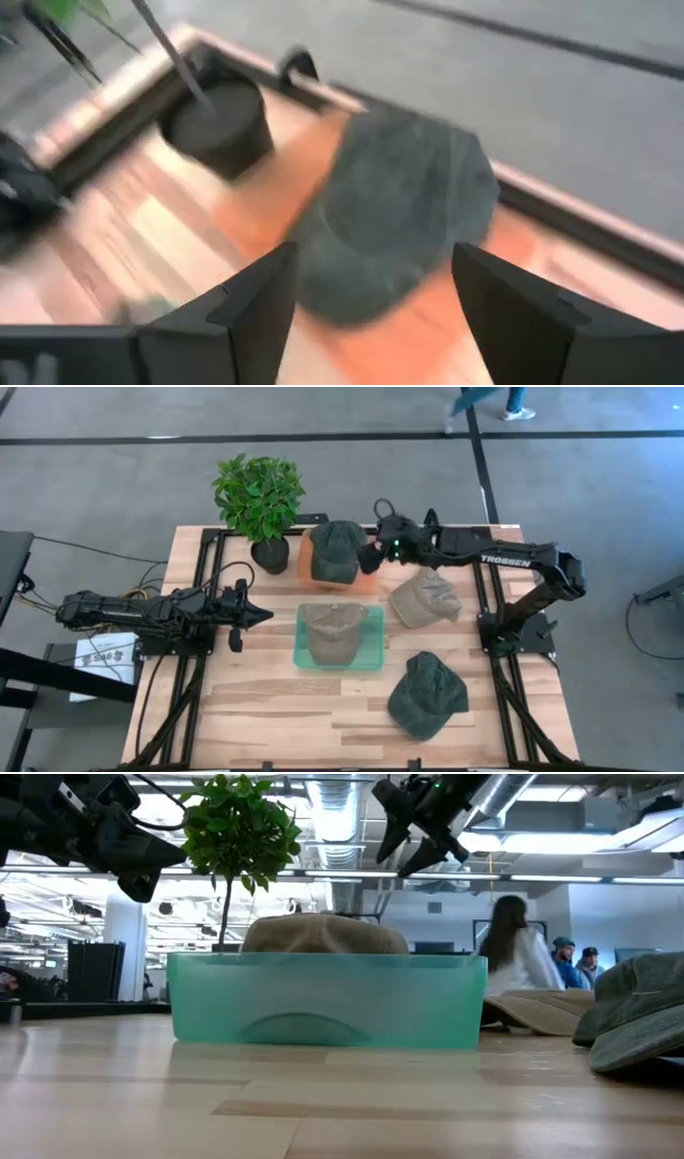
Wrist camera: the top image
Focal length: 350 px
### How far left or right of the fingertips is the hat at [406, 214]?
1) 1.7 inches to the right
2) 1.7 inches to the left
1

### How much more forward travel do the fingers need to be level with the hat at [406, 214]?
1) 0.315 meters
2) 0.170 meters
2

